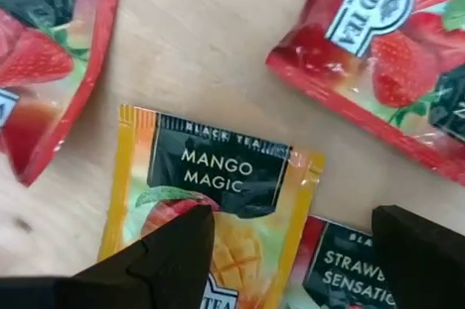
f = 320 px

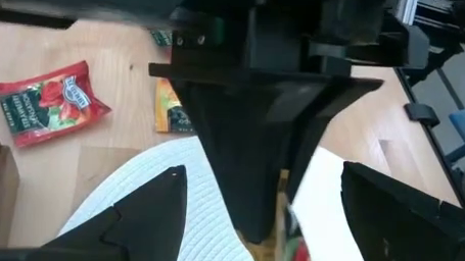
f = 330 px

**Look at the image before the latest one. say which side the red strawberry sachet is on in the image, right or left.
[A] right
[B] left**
A

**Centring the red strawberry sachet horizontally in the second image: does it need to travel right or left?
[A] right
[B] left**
A

